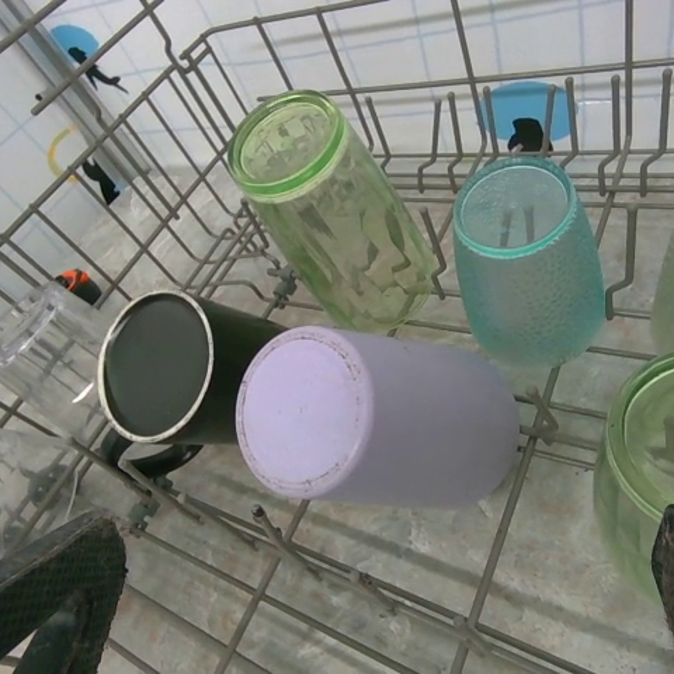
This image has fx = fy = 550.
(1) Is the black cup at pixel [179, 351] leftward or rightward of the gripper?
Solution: It's left for the black cup at pixel [179, 351].
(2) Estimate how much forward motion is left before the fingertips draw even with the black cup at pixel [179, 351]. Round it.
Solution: Roughly 0.17 metres.
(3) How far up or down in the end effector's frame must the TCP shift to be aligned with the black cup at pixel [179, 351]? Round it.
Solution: Move the gripper 0.05 metres down.
